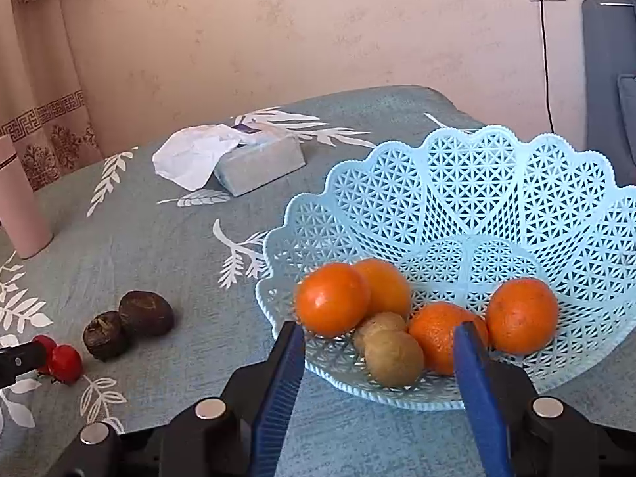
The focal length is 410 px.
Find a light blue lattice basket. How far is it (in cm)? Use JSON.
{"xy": [465, 211], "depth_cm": 28.5}
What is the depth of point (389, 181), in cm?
29.3
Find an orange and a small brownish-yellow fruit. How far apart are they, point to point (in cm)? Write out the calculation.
Orange: pixel (334, 294), depth ≈ 18.3 cm
Small brownish-yellow fruit: pixel (392, 353), depth ≈ 16.3 cm
Difference across the image ≈ 3.4 cm
Depth difference = 18.3 - 16.3 = 2.0 cm
Straight-line distance = √(difference across the image² + depth difference²) = √(3.4² + 2.0²) = 3.9 cm
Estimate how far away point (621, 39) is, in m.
1.152
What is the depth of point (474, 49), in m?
1.187
